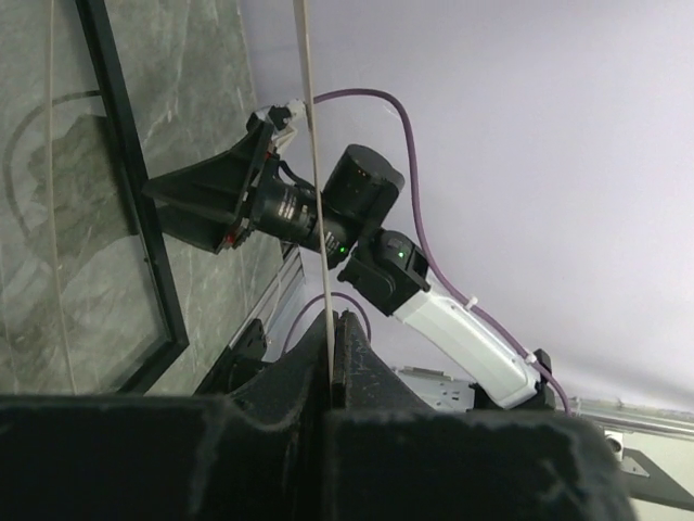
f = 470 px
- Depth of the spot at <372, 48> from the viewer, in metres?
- 0.649 metres.
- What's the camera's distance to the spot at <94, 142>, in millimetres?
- 416 millimetres.
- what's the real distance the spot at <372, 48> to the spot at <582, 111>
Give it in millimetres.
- 298 millimetres.
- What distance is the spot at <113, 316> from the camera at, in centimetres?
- 45.4 centimetres.
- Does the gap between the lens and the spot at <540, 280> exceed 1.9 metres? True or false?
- False.
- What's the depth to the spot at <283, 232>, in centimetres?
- 47.7 centimetres.
